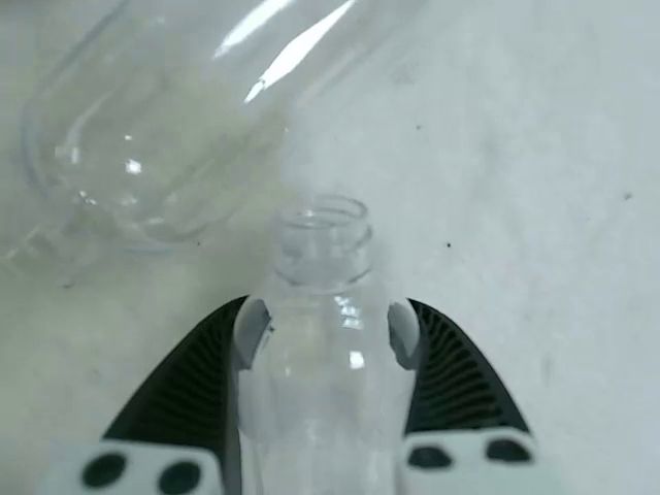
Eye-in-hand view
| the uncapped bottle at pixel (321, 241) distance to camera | 126 millimetres |
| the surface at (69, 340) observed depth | 131 millimetres |
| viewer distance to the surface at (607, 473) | 157 millimetres |
